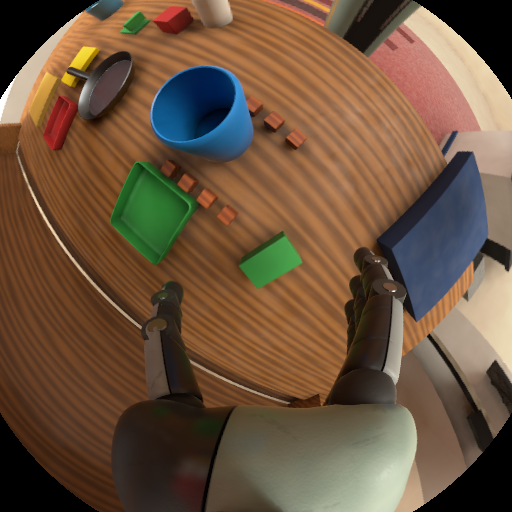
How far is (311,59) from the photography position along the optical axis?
15.9cm

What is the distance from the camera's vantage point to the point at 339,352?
15.10 inches

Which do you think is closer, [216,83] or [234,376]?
[216,83]

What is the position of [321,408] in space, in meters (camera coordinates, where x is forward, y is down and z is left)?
(0.029, 0.034, -0.015)

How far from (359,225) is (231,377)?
0.56 m

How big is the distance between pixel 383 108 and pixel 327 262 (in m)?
0.30

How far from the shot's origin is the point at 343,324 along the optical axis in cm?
34.5

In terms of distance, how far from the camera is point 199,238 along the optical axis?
291mm

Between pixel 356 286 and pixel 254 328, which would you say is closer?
pixel 356 286

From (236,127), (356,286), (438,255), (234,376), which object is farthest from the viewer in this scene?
(234,376)

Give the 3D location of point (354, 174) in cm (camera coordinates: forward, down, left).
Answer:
(23.4, -12.7, -15.4)

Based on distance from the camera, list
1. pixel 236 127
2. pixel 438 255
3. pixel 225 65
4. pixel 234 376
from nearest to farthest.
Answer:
pixel 236 127
pixel 225 65
pixel 438 255
pixel 234 376

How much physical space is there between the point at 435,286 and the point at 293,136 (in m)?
0.40

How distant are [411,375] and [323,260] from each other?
1.02 meters

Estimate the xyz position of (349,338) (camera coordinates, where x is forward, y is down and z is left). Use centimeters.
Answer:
(10.1, 5.5, -6.2)

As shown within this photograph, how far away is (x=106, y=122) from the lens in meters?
0.20

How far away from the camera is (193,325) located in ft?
1.21

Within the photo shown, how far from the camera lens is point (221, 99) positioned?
17.5 centimetres

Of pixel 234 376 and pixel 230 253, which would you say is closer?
pixel 230 253

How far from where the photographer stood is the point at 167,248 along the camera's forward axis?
27.0 centimetres

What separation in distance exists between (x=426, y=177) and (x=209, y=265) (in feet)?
1.48

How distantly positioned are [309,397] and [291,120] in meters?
0.78

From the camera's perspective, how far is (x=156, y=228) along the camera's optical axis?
0.935 ft
